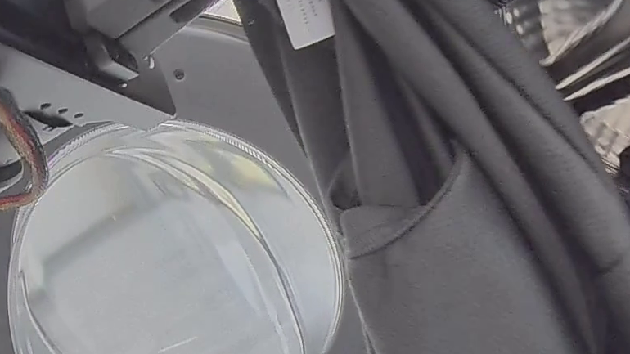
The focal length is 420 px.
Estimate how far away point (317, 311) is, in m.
0.353
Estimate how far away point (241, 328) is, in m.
0.331
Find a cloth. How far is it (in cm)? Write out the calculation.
Position in the image: (498, 257)
Edges: (349, 284), (613, 185)
Size in the image = √((613 − 349)² + (284 − 185)²) = 282 px
Real size ≈ 7.4 cm
Depth = focal length × real size ÷ size in the image = 420 × 7.4 ÷ 282 = 11.0 cm
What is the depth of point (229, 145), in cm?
31.6
